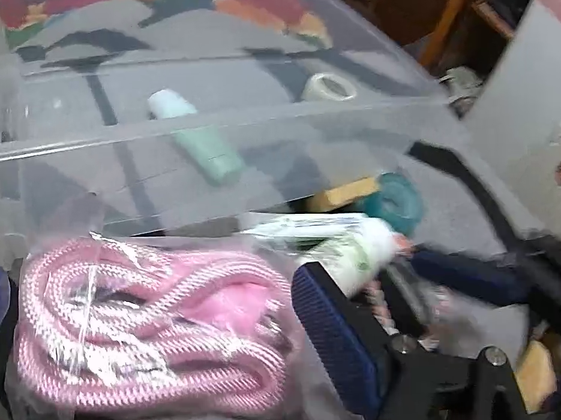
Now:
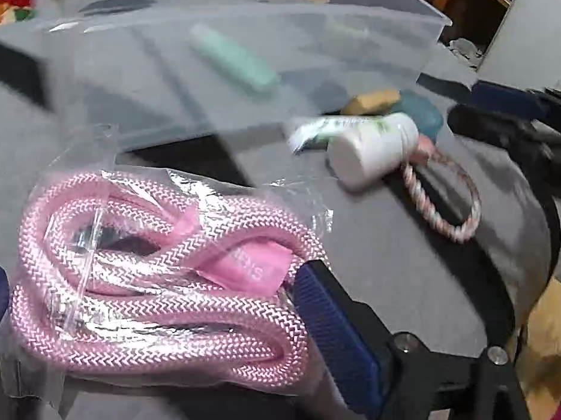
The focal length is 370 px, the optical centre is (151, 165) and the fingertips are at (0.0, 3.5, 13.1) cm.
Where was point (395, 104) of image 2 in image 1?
[371, 195]
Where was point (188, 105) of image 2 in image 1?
[139, 200]
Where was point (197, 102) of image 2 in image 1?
[149, 198]
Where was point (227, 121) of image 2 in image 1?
[178, 217]
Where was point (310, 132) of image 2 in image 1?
[267, 233]
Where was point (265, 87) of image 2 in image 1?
[227, 175]
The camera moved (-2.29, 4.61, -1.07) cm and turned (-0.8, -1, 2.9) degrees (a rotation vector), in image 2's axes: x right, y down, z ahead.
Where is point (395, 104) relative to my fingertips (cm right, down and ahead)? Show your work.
Match in image 1: (371, 195)
Lens distortion: too large to triangulate
Depth ~ 19.6 cm
Right of the camera ~ 15.6 cm
Down from the camera ~ -3.9 cm
From the fingertips = (right, down, depth) - fingertips = (15.6, -3.9, 19.6) - (0.0, 3.5, 13.1) = (15.6, -7.4, 6.5) cm
Between the fingers? no
